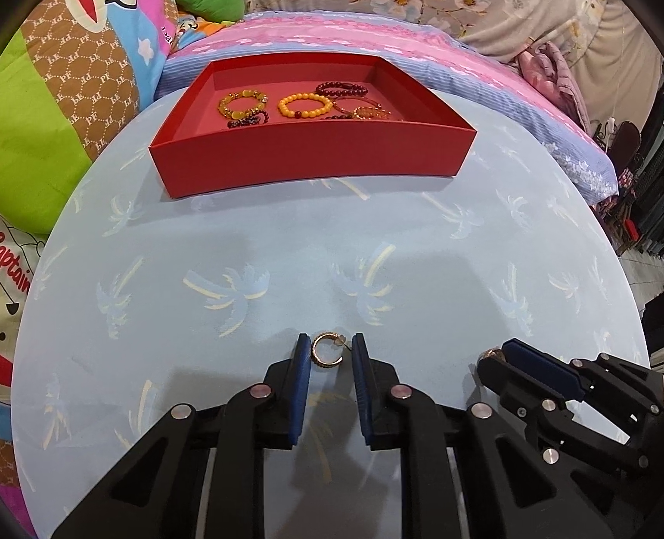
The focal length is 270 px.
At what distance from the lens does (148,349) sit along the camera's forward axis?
115 mm

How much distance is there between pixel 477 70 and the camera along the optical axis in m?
0.460

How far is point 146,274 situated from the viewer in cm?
13.7

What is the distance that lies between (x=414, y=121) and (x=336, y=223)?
180 mm

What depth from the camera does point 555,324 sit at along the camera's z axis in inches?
5.65

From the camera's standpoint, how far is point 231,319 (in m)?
0.131

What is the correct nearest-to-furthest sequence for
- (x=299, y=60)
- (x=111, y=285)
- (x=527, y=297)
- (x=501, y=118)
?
(x=111, y=285) → (x=527, y=297) → (x=299, y=60) → (x=501, y=118)

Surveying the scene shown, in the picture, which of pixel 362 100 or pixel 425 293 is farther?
pixel 362 100

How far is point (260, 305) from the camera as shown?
0.136 m

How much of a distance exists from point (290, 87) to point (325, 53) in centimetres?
7.3

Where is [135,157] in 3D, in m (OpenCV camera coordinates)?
(-0.201, -0.116, 0.199)

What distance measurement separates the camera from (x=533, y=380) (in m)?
0.089

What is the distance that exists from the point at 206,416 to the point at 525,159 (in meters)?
0.413

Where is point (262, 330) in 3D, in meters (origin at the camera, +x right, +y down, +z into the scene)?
(-0.035, 0.031, 0.130)

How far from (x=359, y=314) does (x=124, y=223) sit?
0.184 m

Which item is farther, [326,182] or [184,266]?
[326,182]

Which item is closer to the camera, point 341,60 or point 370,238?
point 370,238

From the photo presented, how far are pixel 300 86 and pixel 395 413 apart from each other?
1.218 feet

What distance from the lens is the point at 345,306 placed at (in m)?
0.141

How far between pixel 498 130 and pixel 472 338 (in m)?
0.337

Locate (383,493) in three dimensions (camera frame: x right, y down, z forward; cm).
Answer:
(2.5, 10.7, 9.1)

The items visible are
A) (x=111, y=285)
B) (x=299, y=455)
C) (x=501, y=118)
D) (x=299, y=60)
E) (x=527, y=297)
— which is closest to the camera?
(x=299, y=455)

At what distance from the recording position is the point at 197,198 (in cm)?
17.2
